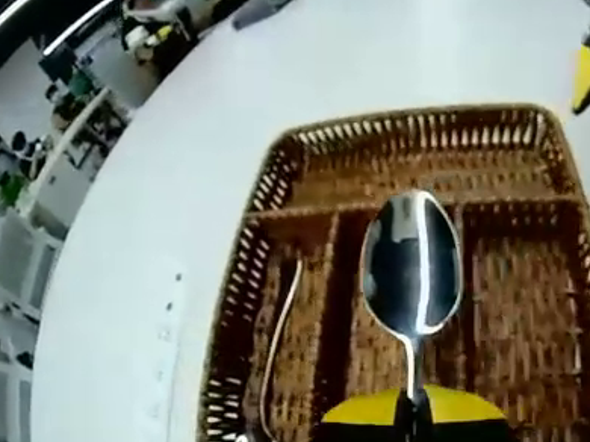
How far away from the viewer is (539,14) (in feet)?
1.12

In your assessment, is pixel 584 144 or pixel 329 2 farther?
pixel 329 2

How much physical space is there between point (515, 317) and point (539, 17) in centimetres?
50.8

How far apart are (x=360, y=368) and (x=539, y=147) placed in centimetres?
22.5

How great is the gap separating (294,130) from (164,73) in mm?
1132

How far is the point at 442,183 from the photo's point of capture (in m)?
0.23

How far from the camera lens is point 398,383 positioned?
0.17 metres

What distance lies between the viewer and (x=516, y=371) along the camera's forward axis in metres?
0.14

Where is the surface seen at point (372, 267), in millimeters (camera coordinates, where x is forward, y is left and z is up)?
(136, -34, -20)

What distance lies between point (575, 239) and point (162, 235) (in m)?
0.42

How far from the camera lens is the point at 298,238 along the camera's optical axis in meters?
0.25

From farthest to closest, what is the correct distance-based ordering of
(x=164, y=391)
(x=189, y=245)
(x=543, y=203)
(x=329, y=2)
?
(x=329, y=2)
(x=189, y=245)
(x=164, y=391)
(x=543, y=203)

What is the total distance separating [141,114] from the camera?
0.80 metres

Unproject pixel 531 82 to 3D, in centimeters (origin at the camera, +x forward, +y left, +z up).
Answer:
(26.2, -24.5, 16.6)

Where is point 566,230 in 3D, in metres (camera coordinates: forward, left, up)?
(0.151, -0.170, -0.002)

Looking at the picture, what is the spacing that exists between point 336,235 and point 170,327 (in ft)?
0.67

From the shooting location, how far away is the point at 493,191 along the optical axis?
0.21 metres

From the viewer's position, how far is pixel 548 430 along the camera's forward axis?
0.356ft

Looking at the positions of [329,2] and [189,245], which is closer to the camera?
[189,245]

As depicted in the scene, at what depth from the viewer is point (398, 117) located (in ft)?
0.81

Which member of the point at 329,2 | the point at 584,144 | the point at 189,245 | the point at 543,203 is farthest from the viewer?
the point at 329,2

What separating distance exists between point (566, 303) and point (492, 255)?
62 mm

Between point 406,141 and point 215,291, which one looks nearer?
point 406,141
